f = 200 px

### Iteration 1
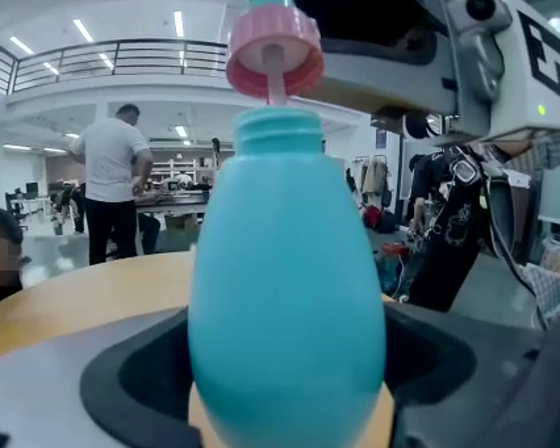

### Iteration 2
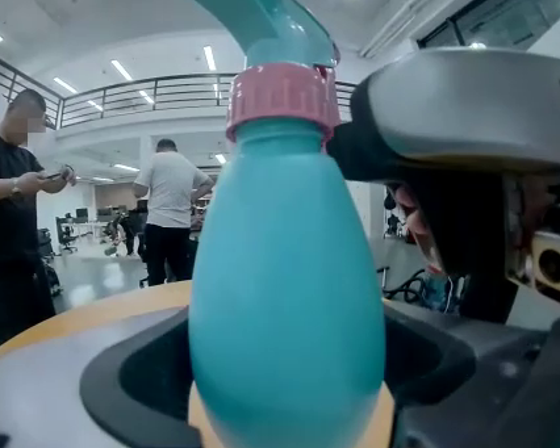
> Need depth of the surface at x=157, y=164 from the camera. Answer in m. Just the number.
1.310
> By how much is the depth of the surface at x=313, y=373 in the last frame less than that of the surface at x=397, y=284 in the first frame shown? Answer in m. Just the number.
1.457
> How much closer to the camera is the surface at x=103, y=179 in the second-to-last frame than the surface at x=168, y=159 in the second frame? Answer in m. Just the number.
0.269
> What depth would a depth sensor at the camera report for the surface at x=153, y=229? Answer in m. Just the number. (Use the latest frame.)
1.378
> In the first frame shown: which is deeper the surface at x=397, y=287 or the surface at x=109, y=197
surface at x=397, y=287
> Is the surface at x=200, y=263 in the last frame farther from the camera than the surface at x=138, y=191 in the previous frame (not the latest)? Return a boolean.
False
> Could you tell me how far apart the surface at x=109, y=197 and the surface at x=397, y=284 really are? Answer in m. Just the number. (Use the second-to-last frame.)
2.308
